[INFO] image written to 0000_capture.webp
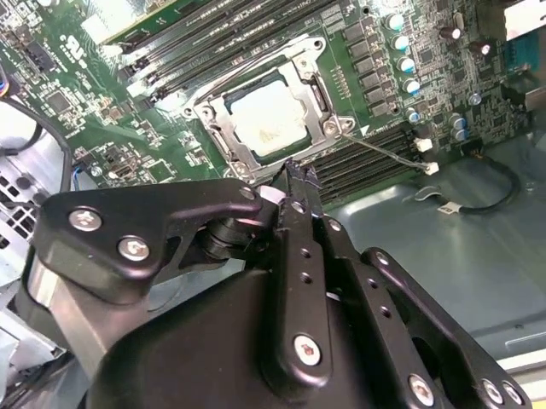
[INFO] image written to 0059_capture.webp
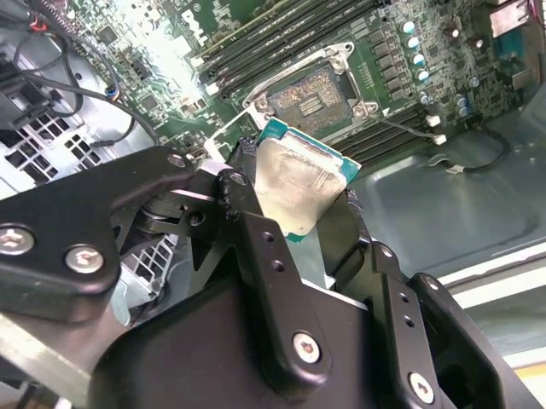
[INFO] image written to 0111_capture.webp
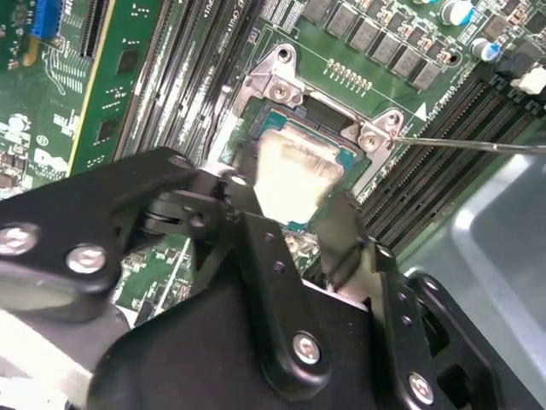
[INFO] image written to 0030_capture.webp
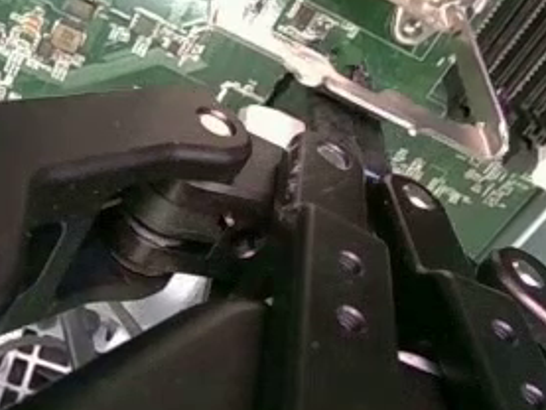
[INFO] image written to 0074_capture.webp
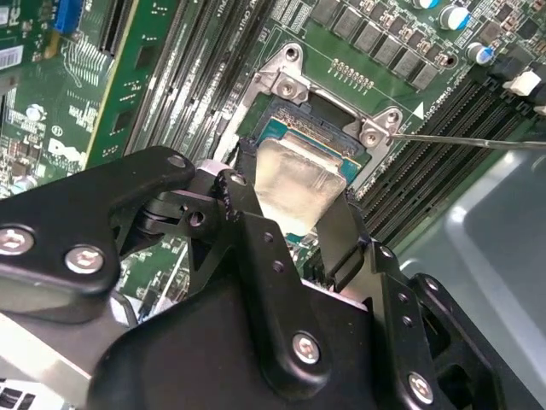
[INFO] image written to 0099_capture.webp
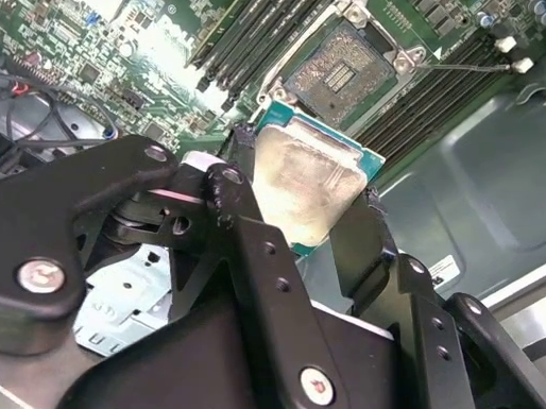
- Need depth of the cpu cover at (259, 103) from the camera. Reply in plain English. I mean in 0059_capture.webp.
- Somewhere near 0.29 m.
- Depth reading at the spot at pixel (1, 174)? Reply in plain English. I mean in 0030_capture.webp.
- The depth is 0.08 m.
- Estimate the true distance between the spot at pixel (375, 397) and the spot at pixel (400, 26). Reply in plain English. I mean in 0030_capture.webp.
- Somewhere around 0.14 m.
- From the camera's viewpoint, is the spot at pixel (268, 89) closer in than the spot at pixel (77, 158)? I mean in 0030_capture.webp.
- No
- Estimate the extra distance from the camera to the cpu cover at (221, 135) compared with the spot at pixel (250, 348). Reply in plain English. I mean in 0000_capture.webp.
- It's 0.17 m deeper.
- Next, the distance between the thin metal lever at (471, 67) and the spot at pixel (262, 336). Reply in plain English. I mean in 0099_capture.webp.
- Just about 0.28 m.
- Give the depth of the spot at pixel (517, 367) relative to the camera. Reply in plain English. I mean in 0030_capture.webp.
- 0.09 m, roughly.
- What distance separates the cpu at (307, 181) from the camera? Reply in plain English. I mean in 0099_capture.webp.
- Estimated at 0.15 m.
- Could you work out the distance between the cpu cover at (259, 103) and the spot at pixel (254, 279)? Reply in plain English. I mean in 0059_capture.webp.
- Around 0.24 m.
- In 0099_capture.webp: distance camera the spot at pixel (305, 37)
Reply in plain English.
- Somewhere near 0.27 m.
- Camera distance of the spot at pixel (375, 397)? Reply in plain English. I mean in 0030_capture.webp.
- 0.08 m from the camera.
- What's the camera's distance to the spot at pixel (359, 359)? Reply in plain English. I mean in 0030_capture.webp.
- It's about 0.08 m away.
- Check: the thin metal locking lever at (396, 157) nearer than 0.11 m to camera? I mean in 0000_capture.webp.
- No
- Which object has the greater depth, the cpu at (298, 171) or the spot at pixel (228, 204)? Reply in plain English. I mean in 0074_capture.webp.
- The farther one is the cpu at (298, 171).
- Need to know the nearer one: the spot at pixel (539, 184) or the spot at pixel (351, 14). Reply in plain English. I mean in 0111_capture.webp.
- That would be the spot at pixel (351, 14).
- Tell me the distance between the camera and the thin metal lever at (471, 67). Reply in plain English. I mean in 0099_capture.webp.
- Estimated at 0.28 m.
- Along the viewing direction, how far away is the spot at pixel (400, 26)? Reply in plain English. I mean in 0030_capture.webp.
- I'd estimate 0.20 m.
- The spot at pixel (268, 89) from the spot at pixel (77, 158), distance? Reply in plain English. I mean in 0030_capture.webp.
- They're about 0.12 m apart.
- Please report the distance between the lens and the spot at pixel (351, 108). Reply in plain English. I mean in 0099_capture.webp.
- 0.30 m or so.
